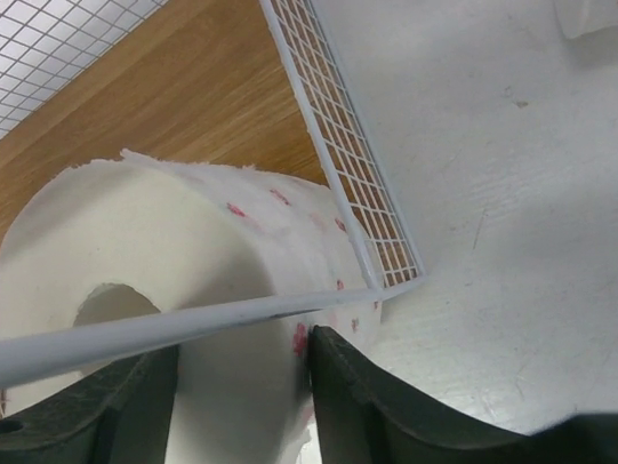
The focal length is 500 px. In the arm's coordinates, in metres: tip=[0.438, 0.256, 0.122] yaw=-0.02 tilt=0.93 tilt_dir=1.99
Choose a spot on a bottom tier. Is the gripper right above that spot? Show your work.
Bottom tier: at (150, 114)
Going straight down, the gripper lands at: (243, 334)
Error right in the image ≈ -0.117 m
Error up in the image ≈ 0.100 m
Image right, in the arm's axes = (cos(yaw), sin(yaw)) = (cos(-0.02), sin(-0.02)) = (1.000, -0.020)
Image up, in the arm's axes = (-sin(yaw), cos(yaw)) = (0.020, 1.000)
Move = error right × image right + error up × image up = -0.117 × (1.000, -0.020) + 0.100 × (0.020, 1.000) = (-0.115, 0.102) m
Goal = tip + move = (0.438, 0.256) + (-0.115, 0.102) = (0.323, 0.358) m
Length of the move = √((-0.115)² + 0.102²) = 0.154 m
Lined up (within 0.02 m)? 0.154 ≥ 0.02, so no
